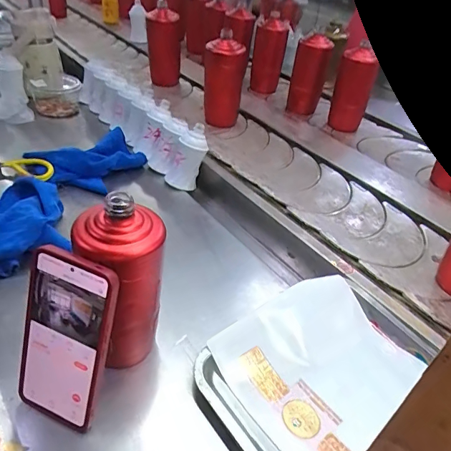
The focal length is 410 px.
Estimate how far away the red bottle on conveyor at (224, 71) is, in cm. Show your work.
Edges: (228, 29), (217, 127)
Actual size across the view ~ 22.3 cm
Size in the image = sqrt((228 - 217)**2 + (127 - 29)**2) = 99 px
Distance = focal length * actual size / size in the image = 410 * 22.3 / 99 = 92.4 cm
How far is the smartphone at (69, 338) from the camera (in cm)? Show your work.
Edges: (79, 256), (50, 416)
Actual size across the view ~ 14.7 cm
Size in the image = sqrt((79 - 50)**2 + (416 - 256)**2) = 163 px
Distance = focal length * actual size / size in the image = 410 * 14.7 / 163 = 37.0 cm
